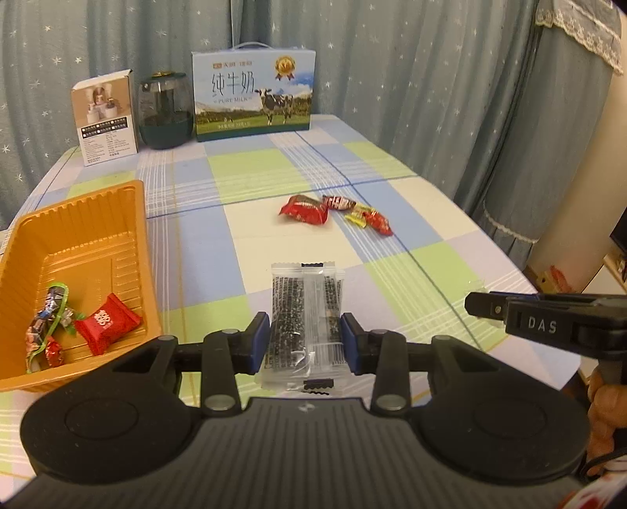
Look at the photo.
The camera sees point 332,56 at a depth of 74.8 cm.
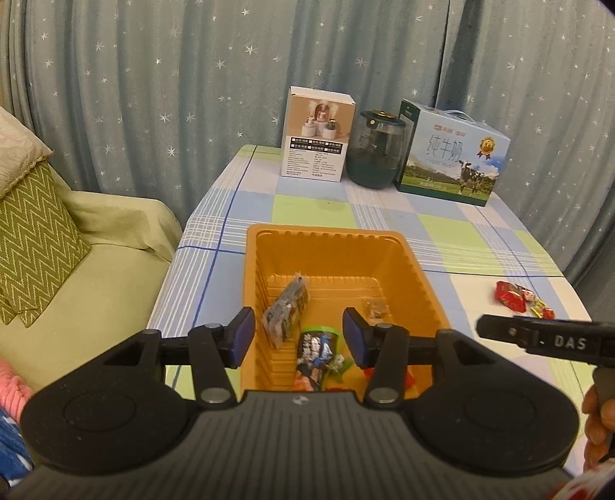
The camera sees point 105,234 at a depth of 82.6 cm.
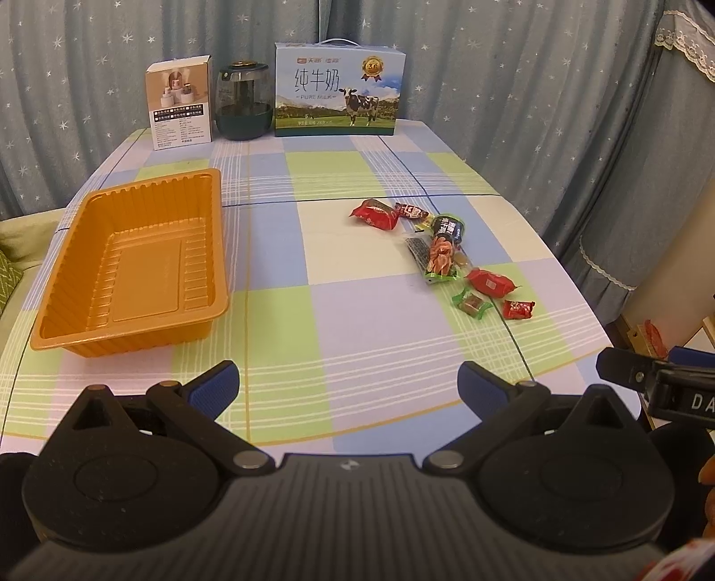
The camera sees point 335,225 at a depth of 46.7 cm.
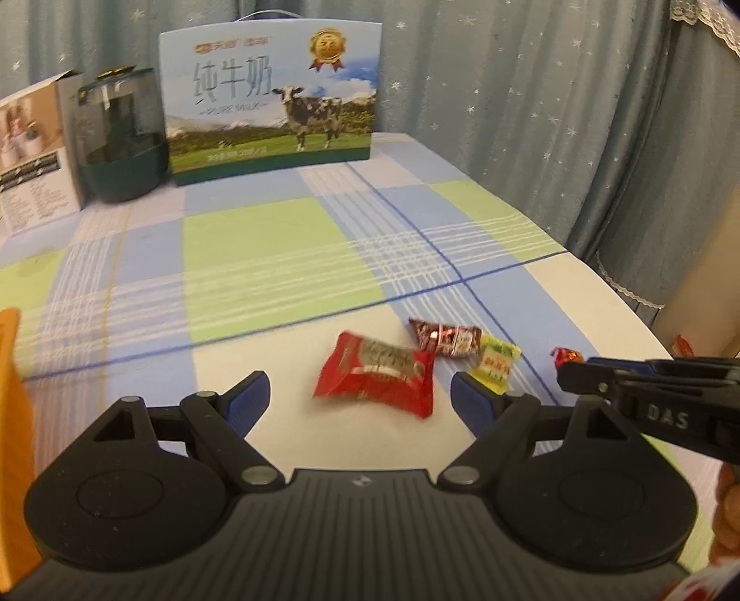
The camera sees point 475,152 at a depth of 82.1 cm.
